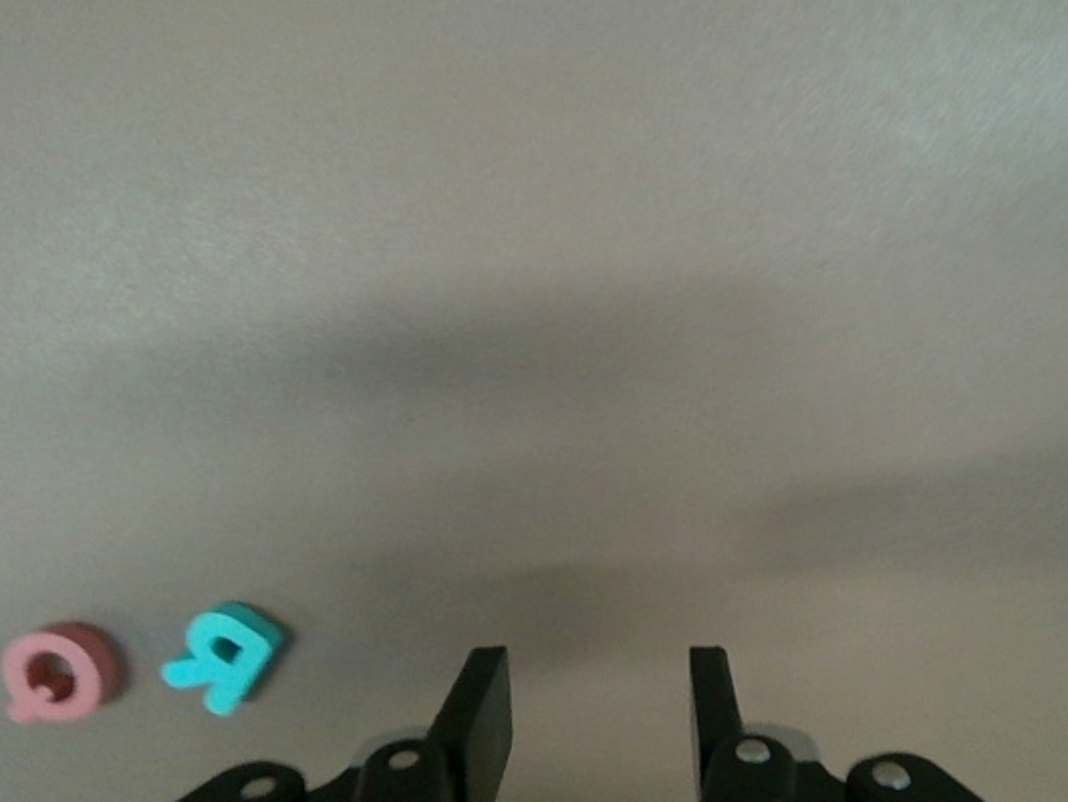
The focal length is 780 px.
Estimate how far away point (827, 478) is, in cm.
23.0
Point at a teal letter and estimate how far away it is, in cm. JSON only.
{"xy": [234, 643], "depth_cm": 25.4}
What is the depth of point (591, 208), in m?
0.218
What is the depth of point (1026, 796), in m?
0.248
